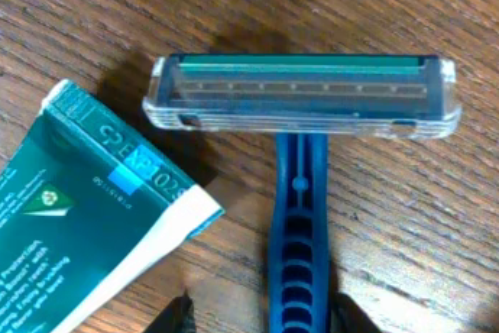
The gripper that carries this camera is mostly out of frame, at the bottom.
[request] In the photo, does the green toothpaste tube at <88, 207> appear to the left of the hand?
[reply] Yep
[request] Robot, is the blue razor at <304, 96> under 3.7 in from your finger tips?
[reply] Yep
